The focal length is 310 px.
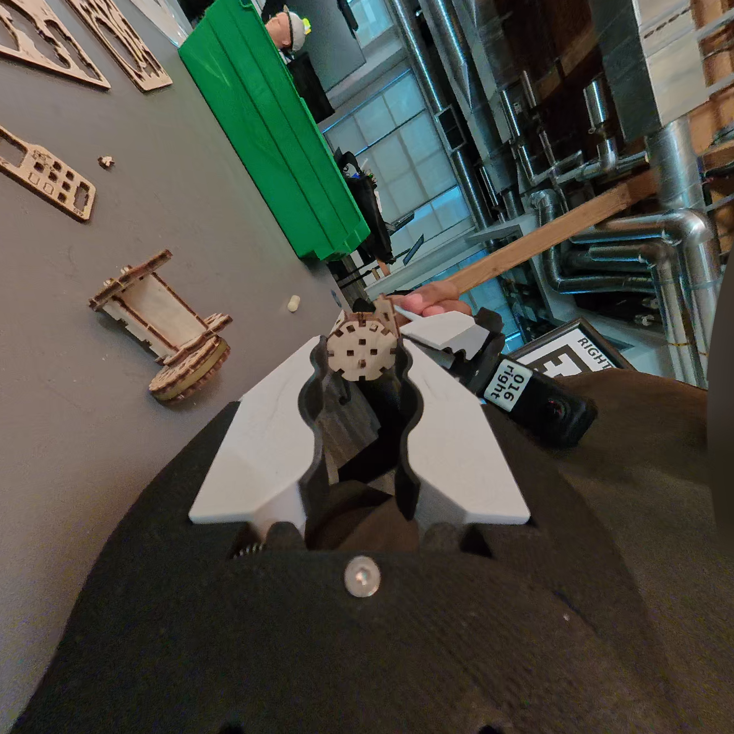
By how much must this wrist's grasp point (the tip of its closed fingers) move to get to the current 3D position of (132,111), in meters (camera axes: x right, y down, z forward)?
(-0.163, -0.163, 0.061)

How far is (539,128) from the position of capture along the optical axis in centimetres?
354.3

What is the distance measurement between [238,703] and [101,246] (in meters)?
0.175

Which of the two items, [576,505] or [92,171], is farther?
[92,171]

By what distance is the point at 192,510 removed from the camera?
6.4 centimetres

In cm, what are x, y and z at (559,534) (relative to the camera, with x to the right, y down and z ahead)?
(3.8, 3.3, 6.0)

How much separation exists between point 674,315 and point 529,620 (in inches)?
125.15

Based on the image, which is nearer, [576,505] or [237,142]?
[576,505]

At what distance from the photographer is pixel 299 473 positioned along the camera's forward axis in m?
0.071

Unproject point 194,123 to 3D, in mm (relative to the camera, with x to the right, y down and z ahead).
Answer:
(-173, -245, 309)

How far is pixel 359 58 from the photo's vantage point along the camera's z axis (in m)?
4.670

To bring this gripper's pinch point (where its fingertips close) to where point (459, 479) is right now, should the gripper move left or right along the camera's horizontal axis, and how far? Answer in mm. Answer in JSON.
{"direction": "right", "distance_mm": 21}

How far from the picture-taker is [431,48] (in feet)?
16.183

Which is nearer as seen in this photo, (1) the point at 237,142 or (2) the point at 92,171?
(2) the point at 92,171

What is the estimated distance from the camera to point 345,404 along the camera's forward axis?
8.526 feet

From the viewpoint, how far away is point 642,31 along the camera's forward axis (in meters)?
1.720

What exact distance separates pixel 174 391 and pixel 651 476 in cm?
28.8

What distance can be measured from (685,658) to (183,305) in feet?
0.859

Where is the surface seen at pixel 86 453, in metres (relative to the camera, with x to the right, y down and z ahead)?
(-0.090, 0.028, 0.099)

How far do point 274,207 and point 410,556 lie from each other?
0.452 meters

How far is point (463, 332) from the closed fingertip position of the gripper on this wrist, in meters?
0.068

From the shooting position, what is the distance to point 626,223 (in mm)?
2285

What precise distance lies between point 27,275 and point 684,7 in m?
3.099

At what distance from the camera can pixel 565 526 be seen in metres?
0.061

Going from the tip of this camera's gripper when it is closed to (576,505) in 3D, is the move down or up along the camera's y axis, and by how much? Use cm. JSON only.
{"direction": "down", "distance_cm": 4.4}

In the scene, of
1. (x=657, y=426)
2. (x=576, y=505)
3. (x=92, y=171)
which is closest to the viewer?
(x=576, y=505)

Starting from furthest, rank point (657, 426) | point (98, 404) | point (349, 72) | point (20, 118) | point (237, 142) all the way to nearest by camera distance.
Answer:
1. point (349, 72)
2. point (237, 142)
3. point (657, 426)
4. point (20, 118)
5. point (98, 404)
